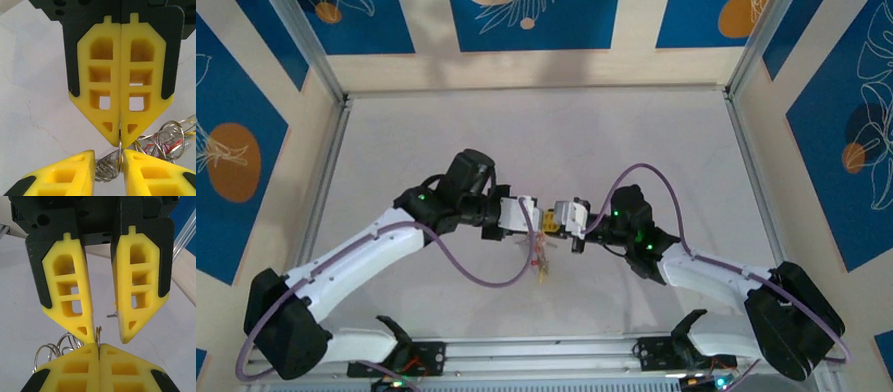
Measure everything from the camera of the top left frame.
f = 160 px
* **the red tag at <176, 143> depth value:** 24 cm
* **the surface at <155, 116> camera depth:** 8 cm
* **the surface at <46, 165> depth:** 35 cm
* **the surface at <52, 67> observed depth:** 42 cm
